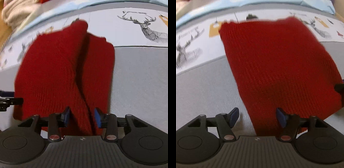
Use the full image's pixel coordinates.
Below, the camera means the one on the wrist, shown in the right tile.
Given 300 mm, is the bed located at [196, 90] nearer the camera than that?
yes
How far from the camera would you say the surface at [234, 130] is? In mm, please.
Close to 173 mm.
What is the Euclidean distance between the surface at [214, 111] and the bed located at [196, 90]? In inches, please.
3.1 in
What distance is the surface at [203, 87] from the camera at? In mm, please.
209 mm or so.
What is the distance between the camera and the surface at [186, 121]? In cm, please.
It's 16.8 cm away.
